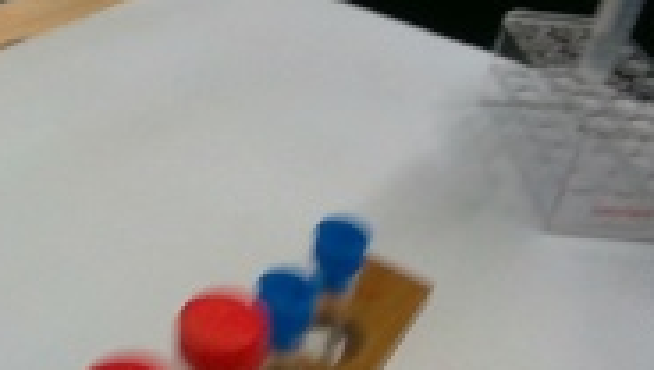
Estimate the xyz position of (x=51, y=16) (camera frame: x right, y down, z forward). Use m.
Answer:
(-0.237, -0.145, 0.632)

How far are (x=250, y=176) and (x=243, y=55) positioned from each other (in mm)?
164

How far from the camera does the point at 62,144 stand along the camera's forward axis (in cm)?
45.2

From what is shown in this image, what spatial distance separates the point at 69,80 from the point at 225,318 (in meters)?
0.386

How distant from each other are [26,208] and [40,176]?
29 mm

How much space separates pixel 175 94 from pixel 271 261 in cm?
17.7

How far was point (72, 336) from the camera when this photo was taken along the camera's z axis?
0.335 meters

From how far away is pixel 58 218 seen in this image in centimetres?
39.7

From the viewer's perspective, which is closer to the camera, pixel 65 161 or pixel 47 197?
pixel 47 197

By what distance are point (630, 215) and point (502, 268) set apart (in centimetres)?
9.3

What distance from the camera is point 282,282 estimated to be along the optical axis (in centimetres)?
20.9

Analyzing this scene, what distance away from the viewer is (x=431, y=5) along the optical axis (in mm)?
1325

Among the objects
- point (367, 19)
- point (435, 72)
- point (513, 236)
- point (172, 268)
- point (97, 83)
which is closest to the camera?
point (172, 268)

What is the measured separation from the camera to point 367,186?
18.74 inches

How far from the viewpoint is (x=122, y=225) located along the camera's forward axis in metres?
0.402

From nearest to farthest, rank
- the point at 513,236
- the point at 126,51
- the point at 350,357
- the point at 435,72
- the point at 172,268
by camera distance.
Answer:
the point at 350,357 → the point at 172,268 → the point at 513,236 → the point at 126,51 → the point at 435,72

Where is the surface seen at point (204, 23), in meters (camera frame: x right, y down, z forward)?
(-0.103, -0.135, 0.629)

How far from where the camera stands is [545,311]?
41.5cm

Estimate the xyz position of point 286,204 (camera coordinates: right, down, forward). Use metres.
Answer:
(-0.025, 0.011, 0.446)

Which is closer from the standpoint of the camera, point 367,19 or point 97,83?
point 97,83

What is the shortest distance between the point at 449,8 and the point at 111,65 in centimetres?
86.9

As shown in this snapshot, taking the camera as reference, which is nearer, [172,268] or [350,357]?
[350,357]

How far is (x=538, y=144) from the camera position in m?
0.516
